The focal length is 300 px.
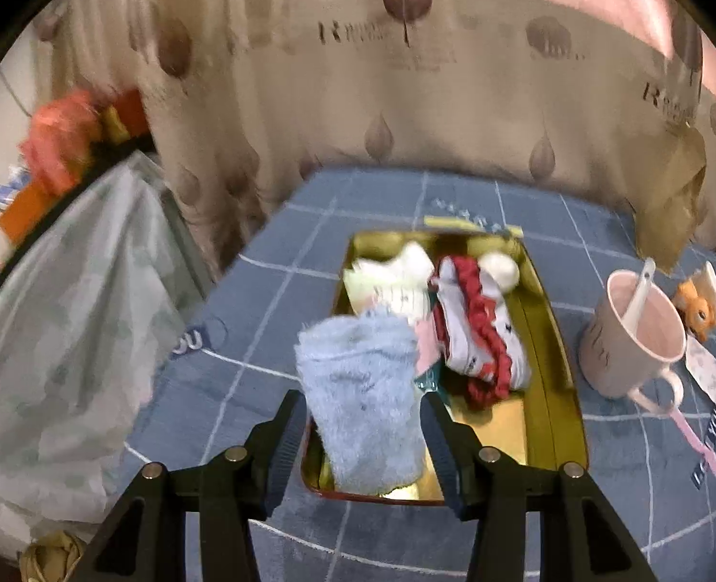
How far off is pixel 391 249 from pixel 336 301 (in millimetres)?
94

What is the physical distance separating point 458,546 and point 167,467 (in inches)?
9.30

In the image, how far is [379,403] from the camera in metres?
0.157

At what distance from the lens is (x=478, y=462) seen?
66 mm

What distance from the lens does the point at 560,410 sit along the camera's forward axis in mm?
161

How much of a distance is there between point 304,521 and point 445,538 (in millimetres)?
97

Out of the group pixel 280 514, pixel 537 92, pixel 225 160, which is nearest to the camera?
pixel 280 514

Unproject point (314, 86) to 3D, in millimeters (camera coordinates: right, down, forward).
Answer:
(-76, -359, 420)

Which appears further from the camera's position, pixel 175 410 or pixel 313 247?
pixel 313 247

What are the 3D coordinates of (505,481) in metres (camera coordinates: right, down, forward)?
(0.038, 0.048, 0.057)

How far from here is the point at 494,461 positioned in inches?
2.56

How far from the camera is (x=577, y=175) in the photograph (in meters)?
0.396

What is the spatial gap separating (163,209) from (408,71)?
1.873 feet

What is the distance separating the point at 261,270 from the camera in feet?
1.094

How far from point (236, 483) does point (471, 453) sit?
66 millimetres

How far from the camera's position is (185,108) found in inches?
15.48

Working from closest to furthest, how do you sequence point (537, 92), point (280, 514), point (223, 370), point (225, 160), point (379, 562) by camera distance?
point (379, 562)
point (280, 514)
point (223, 370)
point (537, 92)
point (225, 160)

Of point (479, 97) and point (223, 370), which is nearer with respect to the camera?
point (223, 370)

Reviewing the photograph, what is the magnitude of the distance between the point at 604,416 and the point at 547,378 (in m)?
0.075

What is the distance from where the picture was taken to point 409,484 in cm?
15.3

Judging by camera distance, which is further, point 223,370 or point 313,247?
point 313,247

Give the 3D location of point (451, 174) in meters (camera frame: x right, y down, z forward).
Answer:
(0.163, -0.208, 0.476)

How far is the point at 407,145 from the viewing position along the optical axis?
1.518 feet
